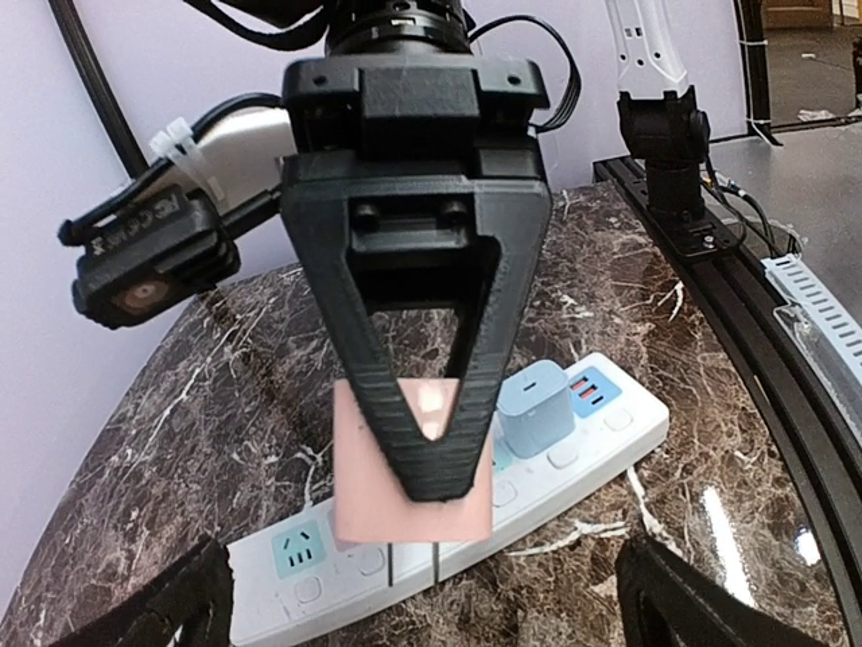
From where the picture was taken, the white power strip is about 0.234 meters away.
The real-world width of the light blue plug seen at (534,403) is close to 0.041 meters.
